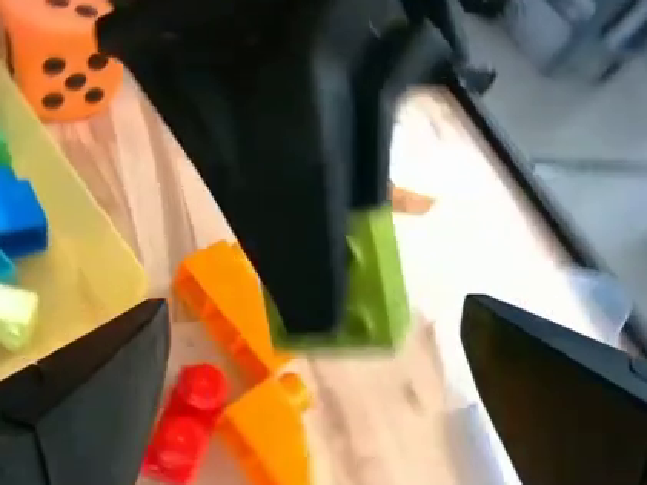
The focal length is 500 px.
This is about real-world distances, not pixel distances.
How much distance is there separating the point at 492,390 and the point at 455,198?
468mm

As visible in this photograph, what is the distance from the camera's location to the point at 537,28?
3389mm

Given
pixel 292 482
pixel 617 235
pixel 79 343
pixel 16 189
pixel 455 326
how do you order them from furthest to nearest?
1. pixel 617 235
2. pixel 455 326
3. pixel 16 189
4. pixel 292 482
5. pixel 79 343

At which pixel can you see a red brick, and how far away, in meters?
(182, 418), 0.262 meters

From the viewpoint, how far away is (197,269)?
12.79 inches

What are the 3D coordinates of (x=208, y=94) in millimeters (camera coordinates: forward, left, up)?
(105, 25, 32)

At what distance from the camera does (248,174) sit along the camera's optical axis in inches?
4.14

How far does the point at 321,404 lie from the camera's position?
342 mm

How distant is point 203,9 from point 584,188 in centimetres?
289.0

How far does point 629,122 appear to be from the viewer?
337.4 centimetres

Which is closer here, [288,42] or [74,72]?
[288,42]

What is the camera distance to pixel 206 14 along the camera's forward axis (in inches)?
3.69

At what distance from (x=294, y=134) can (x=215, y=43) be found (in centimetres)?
2.5

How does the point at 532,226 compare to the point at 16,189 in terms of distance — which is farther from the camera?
the point at 532,226

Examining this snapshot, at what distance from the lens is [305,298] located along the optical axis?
10.9 cm

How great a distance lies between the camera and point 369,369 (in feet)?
1.231

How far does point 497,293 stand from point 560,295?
83mm

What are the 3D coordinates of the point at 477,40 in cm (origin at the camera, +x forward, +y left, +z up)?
(325.9, -96.9, 128.5)
